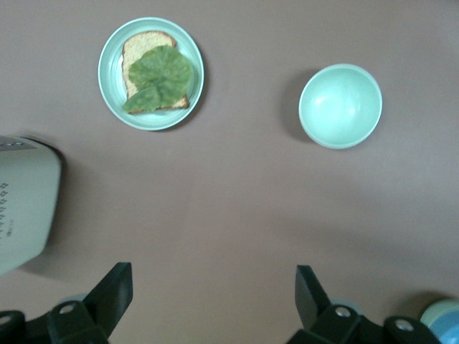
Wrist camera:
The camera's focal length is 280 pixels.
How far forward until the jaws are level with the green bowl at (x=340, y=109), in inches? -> 13.7 inches.
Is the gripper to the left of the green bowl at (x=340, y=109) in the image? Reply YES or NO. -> YES.
